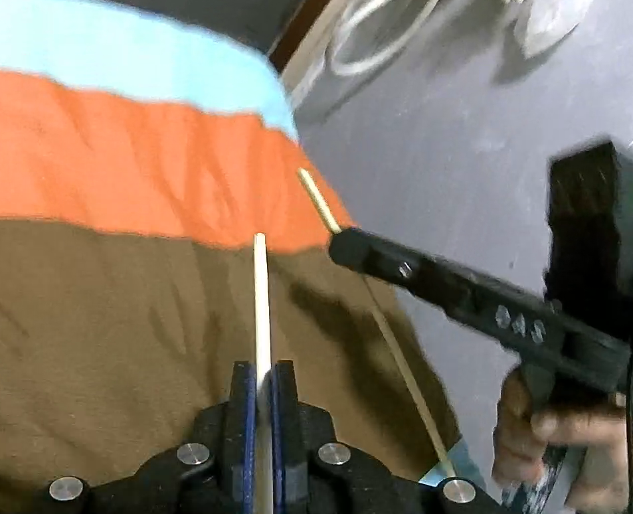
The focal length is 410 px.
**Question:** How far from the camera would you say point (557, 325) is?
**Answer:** approximately 133 mm

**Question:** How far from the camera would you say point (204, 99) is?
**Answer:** approximately 344 mm

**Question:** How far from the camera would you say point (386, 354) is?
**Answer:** approximately 263 mm

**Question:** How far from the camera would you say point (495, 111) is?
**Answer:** approximately 722 mm

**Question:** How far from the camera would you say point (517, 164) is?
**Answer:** approximately 696 mm

